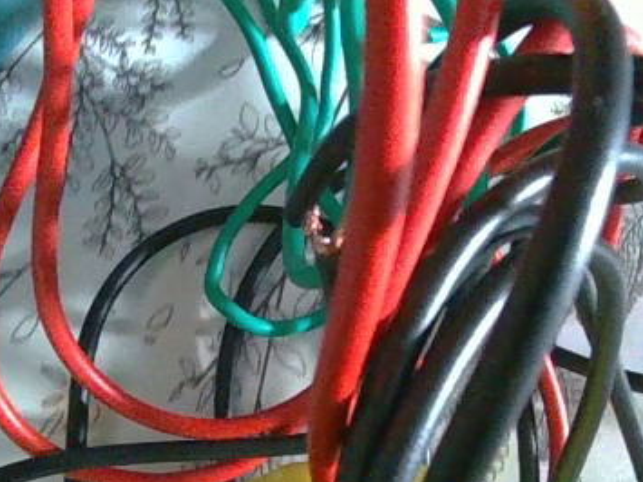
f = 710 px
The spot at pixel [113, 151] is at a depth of 13.4 cm.
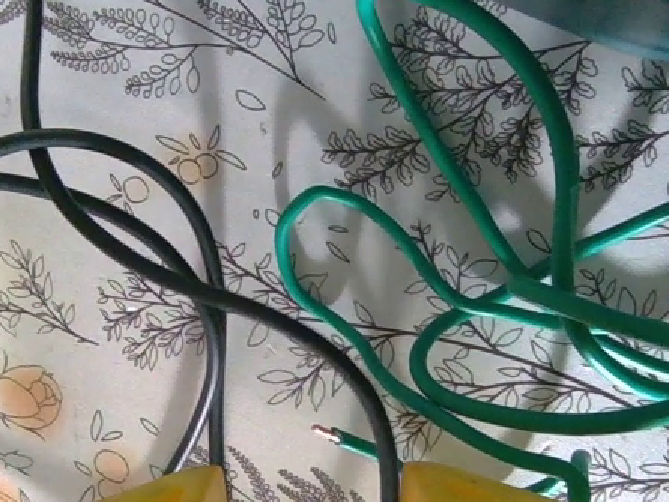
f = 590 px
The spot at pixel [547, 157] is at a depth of 10.7 cm.
